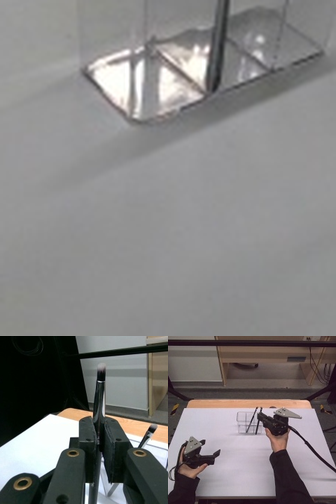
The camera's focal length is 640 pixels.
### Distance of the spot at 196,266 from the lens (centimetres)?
Measured from the camera, the spot at 196,266 is 24.6 centimetres away.

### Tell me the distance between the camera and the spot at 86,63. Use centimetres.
Seen from the camera, the spot at 86,63 lies at a depth of 32.2 centimetres.

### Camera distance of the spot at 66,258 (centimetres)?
The depth at the spot at 66,258 is 24.4 centimetres.

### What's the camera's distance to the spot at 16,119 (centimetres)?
The camera sees the spot at 16,119 at a depth of 30.5 centimetres.

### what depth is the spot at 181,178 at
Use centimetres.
Measured from the camera, the spot at 181,178 is 28.2 centimetres away.

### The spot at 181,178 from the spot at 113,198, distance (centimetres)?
From the spot at 181,178 to the spot at 113,198 it is 3.3 centimetres.

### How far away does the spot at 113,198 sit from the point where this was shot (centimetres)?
Measured from the camera, the spot at 113,198 is 26.9 centimetres away.

